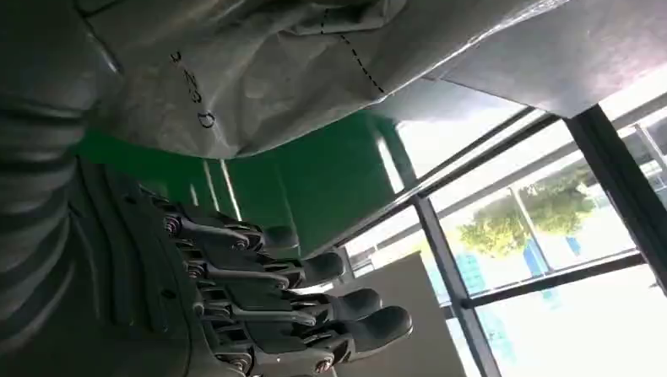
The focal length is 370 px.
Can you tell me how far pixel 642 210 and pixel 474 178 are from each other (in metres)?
1.055

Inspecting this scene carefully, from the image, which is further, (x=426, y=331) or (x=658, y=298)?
(x=426, y=331)

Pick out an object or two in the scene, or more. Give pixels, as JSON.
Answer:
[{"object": "parcel", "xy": [262, 65]}]

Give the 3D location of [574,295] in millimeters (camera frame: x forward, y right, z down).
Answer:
(2344, 1541, 687)

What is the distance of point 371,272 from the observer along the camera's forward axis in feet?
10.545

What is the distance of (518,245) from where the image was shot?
260.9 cm

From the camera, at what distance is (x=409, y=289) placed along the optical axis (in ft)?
9.776

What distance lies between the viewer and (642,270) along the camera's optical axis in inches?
83.03

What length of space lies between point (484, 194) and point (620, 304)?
3.450 ft

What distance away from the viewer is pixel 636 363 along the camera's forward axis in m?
2.119

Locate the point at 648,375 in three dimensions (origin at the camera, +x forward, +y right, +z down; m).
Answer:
(2.081, 1.778, 1.062)

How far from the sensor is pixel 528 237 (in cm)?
256.8

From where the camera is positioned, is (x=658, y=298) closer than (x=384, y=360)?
Yes

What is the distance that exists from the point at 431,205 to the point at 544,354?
130.4cm

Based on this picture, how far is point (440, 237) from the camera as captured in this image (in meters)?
2.984

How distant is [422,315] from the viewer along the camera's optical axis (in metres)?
2.897

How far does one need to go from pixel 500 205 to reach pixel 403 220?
2.683 feet
